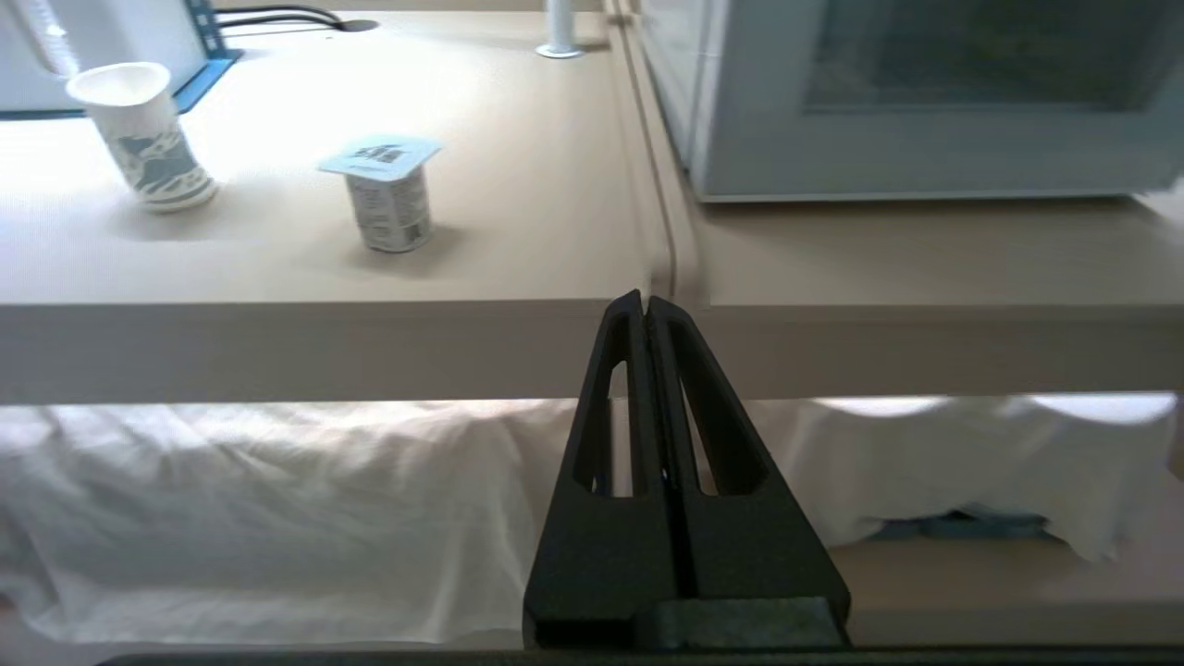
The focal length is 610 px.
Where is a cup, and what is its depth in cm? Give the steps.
Pixel: (143, 134)
Edges: (111, 65), (169, 210)
Span in pixels = √((169 − 111)² + (210 − 65)²) = 156 px
Actual span ≈ 10.6 cm
Depth = focal length × actual span / span in pixels = 610 × 10.6 / 156 = 41.4 cm
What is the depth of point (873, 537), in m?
0.79
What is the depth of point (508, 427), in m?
0.67
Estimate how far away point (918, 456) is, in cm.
68.6
